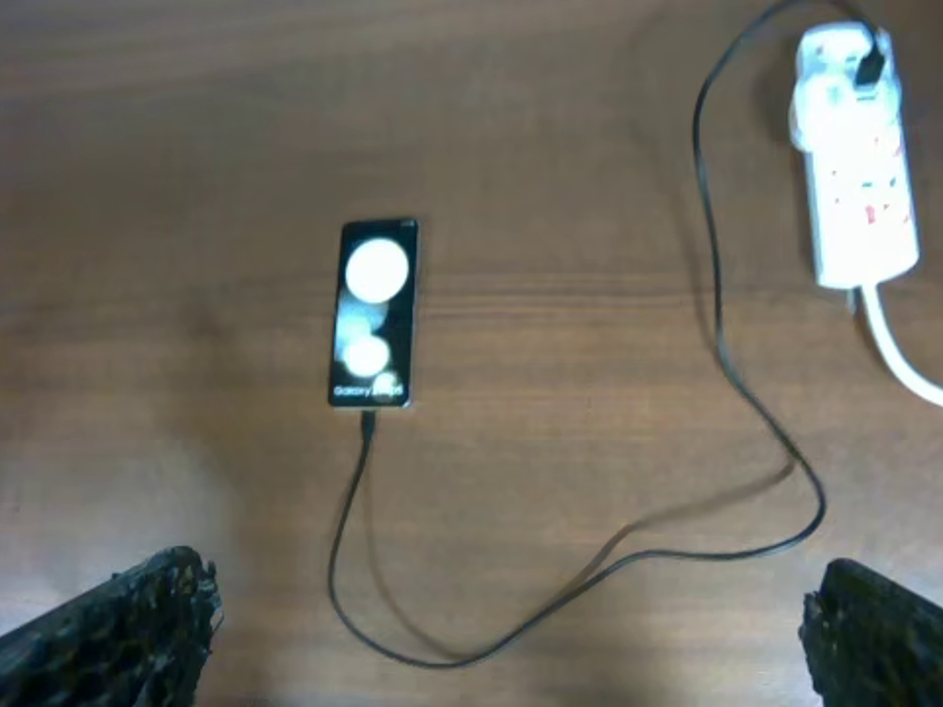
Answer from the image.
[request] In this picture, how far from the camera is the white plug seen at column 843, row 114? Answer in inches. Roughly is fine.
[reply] Roughly 18 inches from the viewpoint.
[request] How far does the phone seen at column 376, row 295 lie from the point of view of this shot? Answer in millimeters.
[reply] I'd estimate 540 millimeters.
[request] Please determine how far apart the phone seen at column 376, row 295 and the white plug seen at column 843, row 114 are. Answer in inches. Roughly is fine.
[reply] It comes to 15 inches.
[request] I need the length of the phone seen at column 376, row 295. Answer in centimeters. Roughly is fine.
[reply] My estimate is 16 centimeters.
